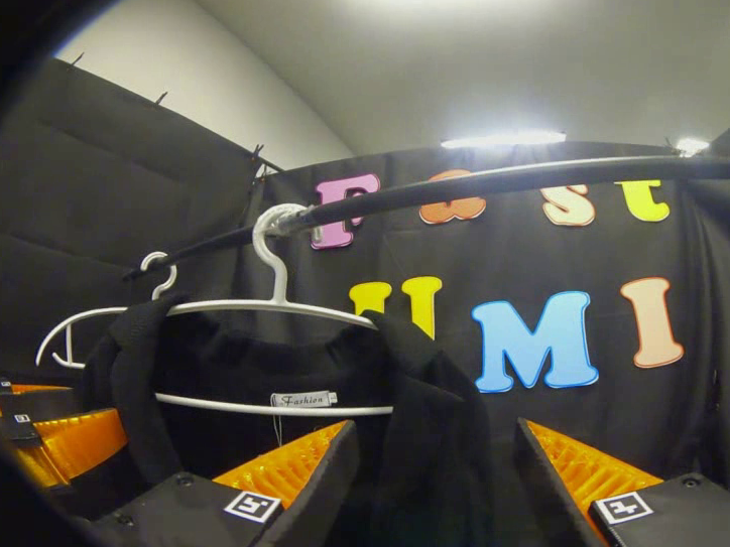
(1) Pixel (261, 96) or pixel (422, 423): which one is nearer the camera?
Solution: pixel (422, 423)
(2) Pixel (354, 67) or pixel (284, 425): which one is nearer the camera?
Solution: pixel (284, 425)
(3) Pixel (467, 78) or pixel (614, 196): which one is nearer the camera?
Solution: pixel (614, 196)
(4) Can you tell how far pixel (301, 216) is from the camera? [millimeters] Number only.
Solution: 259
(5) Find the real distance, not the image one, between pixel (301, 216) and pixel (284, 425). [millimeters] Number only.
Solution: 199
